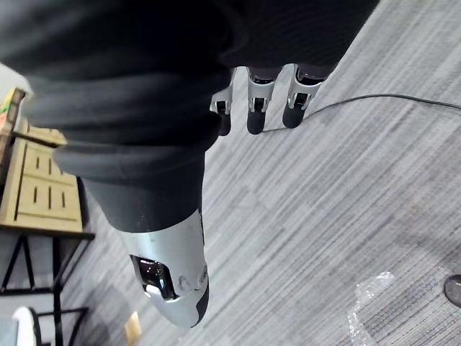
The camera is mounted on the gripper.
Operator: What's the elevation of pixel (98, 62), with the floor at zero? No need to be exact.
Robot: Its height is 67 centimetres.
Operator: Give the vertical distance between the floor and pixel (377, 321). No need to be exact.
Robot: It's 0 centimetres up.
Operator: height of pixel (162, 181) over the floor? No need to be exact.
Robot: It's 64 centimetres up.
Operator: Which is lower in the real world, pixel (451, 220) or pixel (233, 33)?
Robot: Pixel (451, 220) is lower.
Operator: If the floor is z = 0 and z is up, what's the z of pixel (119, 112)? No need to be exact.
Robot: Its height is 66 centimetres.
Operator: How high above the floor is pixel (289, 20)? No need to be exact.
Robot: Its height is 64 centimetres.
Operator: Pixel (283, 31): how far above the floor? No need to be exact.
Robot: Its height is 64 centimetres.
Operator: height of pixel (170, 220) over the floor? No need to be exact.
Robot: It's 63 centimetres up.
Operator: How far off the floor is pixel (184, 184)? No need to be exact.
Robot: It's 63 centimetres up.
